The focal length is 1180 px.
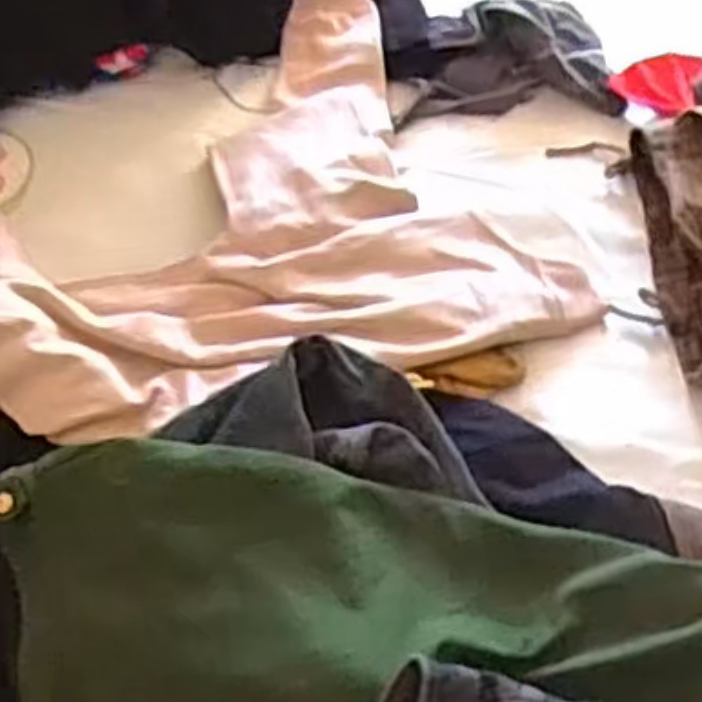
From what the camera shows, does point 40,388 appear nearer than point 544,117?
Yes

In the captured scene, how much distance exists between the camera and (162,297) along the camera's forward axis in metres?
1.040

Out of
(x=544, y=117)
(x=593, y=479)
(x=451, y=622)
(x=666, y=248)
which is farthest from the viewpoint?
(x=544, y=117)

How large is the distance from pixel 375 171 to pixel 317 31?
0.270 metres

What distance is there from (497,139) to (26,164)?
0.478 metres

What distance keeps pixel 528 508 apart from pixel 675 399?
0.589 ft

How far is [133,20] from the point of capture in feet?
4.150

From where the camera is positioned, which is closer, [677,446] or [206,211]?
[677,446]

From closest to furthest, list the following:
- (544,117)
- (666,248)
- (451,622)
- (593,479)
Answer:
(451,622)
(593,479)
(666,248)
(544,117)

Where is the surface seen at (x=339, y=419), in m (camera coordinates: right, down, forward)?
(-0.009, 0.050, 0.863)

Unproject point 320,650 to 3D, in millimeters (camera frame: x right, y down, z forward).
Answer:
(-19, 193, 764)

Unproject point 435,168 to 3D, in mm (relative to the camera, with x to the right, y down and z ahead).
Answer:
(82, -177, 1145)

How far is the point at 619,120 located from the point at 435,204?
210 millimetres

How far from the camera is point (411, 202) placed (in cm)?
108.7

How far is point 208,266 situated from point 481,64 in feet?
1.273

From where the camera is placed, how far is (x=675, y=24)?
4.258ft

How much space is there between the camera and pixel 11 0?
124.5cm

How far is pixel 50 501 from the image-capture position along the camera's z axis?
0.853 meters

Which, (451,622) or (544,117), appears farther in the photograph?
(544,117)

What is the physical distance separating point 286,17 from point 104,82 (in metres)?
0.209

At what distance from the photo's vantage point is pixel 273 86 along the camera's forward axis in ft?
4.093

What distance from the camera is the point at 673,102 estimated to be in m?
1.161

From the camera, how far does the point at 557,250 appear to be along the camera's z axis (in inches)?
42.77
